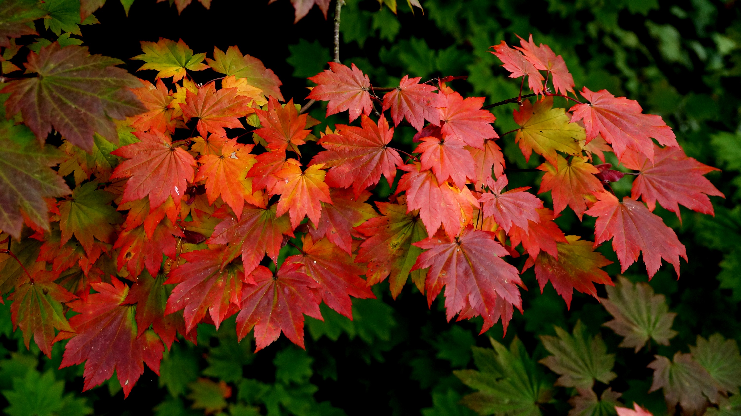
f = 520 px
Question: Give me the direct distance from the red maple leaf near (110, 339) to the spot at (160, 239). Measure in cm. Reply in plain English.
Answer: In the real scene, the red maple leaf near (110, 339) and the spot at (160, 239) are separated by 8.4 cm, point to point.

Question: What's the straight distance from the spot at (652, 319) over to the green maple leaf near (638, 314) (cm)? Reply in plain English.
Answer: Measured point to point, the spot at (652, 319) and the green maple leaf near (638, 314) are 1.6 cm apart.

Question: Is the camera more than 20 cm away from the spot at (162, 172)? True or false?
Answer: true

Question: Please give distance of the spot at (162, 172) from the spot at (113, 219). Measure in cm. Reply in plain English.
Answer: The distance from the spot at (162, 172) to the spot at (113, 219) is 5.6 cm.

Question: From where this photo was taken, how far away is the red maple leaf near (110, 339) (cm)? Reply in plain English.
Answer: The red maple leaf near (110, 339) is at a depth of 35.5 cm.

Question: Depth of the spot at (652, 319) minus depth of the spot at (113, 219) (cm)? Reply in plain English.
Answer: The spot at (652, 319) is more remote from the camera than the spot at (113, 219) by 24.4 cm.

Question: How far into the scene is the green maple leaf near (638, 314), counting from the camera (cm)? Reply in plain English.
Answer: Along the camera's viewing axis, the green maple leaf near (638, 314) is 58.8 cm out.

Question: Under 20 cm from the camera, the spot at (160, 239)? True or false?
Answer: false

